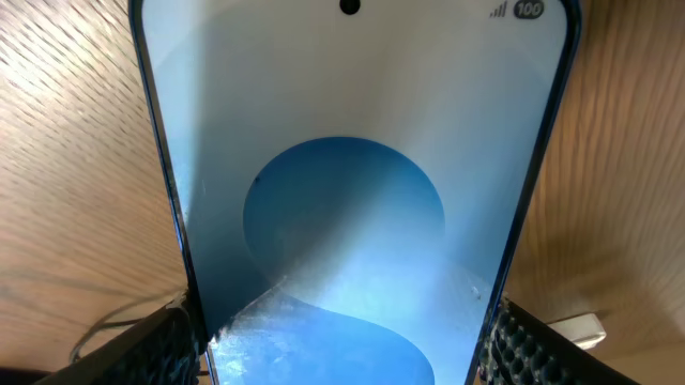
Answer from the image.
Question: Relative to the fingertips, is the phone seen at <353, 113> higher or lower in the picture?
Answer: higher

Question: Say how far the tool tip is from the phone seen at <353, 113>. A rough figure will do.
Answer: about 0.06 meters

